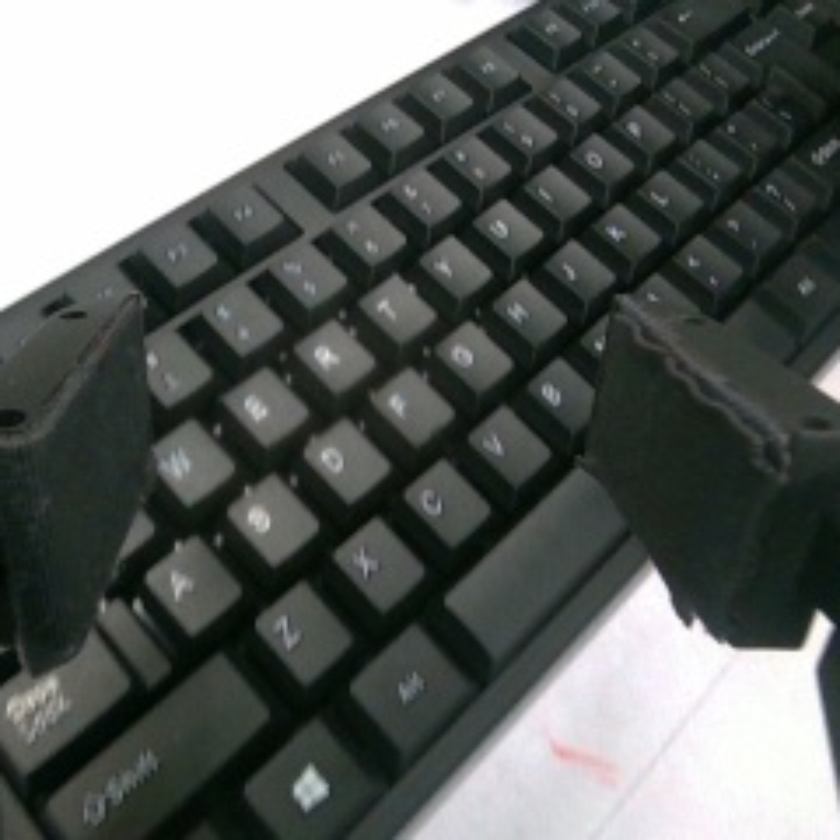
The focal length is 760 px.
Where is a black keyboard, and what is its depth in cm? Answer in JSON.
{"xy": [379, 551], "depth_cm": 14.2}
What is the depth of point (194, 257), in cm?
16.6
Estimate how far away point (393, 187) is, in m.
0.182
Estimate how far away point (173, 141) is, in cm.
21.1
